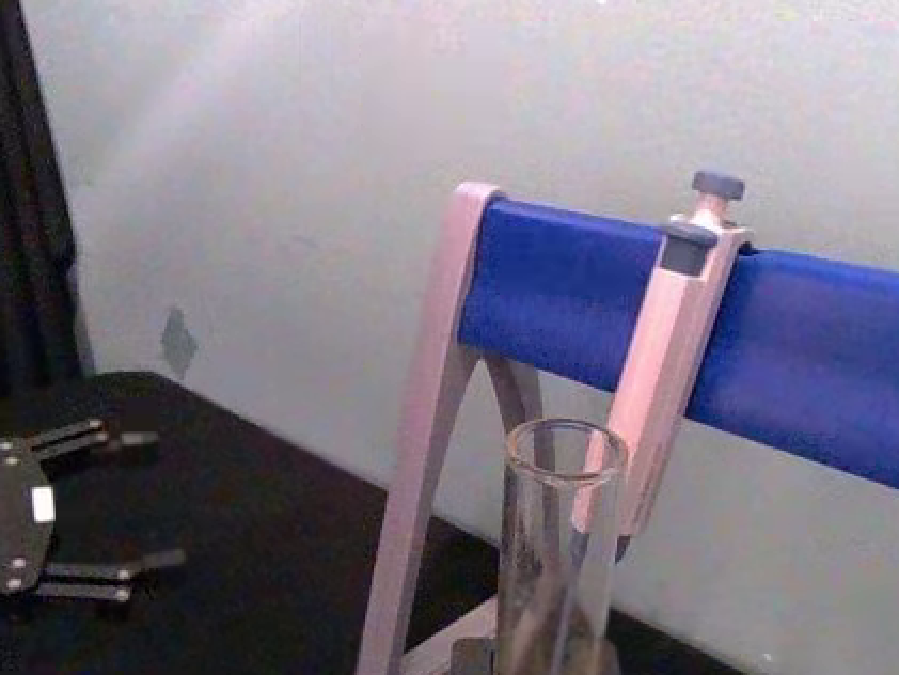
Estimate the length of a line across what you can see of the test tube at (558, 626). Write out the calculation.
Physical size ≈ 1.6 cm
Endpoints: (499, 623), (605, 629)
Size in the image = sqrt((605 - 499)^2 + (629 - 623)^2) = 106 px
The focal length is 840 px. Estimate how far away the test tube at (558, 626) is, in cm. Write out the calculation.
Depth = focal length * physical size / size in the image = 840 * 1.6 / 106 = 12.7 cm
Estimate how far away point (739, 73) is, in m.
0.401
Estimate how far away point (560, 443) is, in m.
0.120
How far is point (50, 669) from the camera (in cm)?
46.4
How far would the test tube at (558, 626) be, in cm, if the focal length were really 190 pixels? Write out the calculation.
Depth = focal length * physical size / size in the image = 190 * 1.6 / 106 = 2.9 cm
